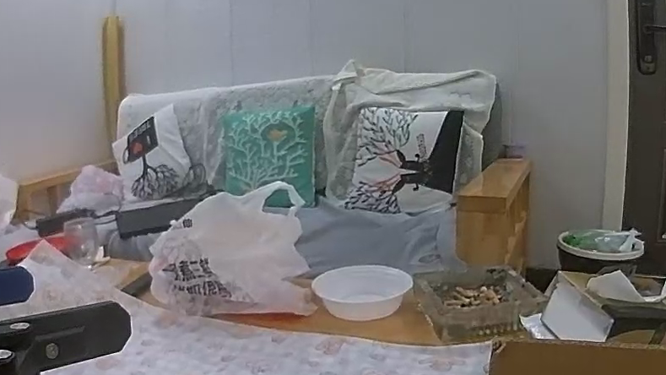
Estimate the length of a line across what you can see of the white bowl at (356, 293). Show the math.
Actual size ≈ 12.6 cm
Opposite edges: (315, 293), (405, 293)
Size in pixels = 405 - 315 = 90 px
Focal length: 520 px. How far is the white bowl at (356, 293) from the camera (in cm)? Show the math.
Depth = focal length × actual size / size in pixels = 520 × 12.6 / 90 = 72.8 cm
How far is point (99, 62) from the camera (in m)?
2.169
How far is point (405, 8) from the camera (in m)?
1.812
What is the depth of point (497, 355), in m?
0.246
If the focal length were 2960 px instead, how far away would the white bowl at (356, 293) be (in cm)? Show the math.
Depth = focal length × actual size / size in pixels = 2960 × 12.6 / 90 = 414.4 cm
